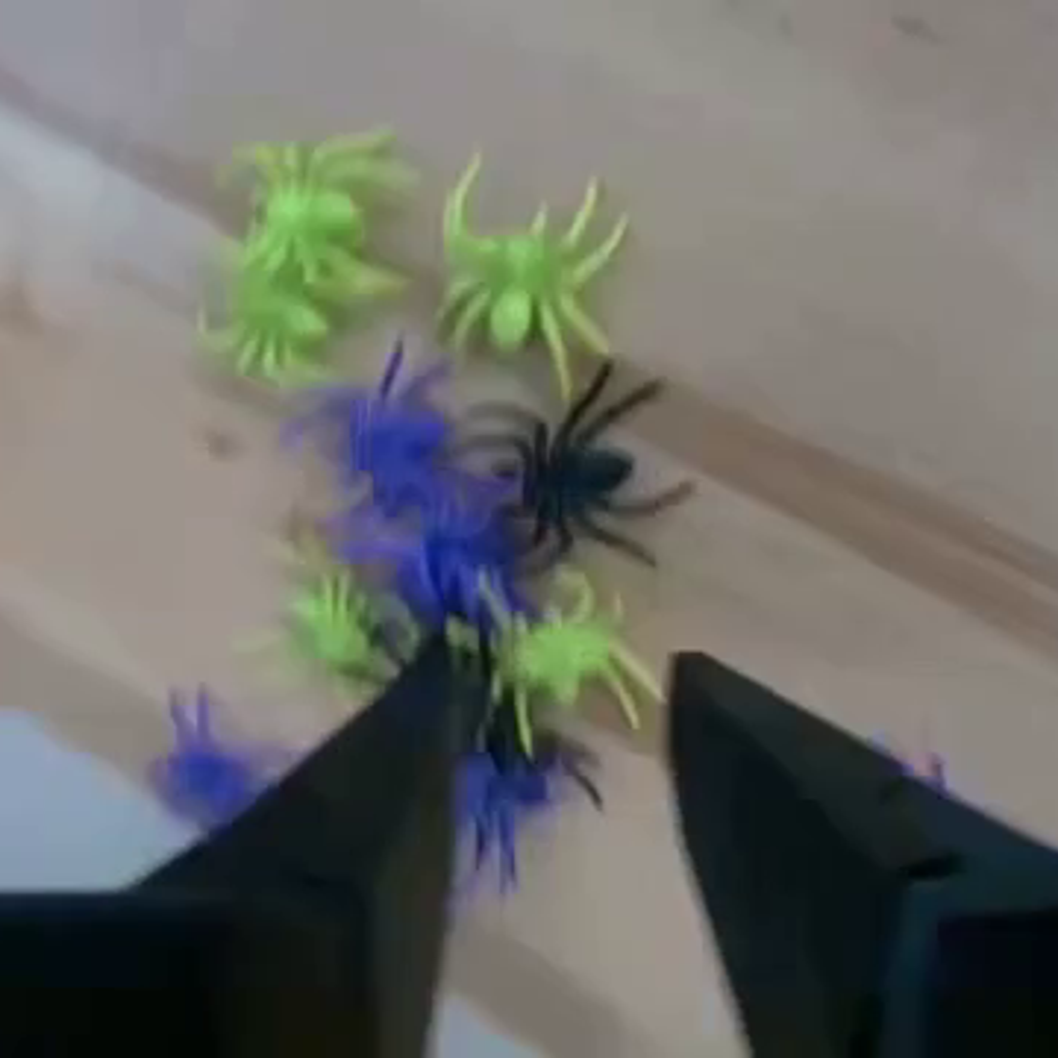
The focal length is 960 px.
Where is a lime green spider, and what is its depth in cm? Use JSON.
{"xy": [307, 233], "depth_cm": 14.3}
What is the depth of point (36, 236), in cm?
16.4
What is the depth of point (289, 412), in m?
0.154
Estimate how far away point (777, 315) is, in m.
0.126
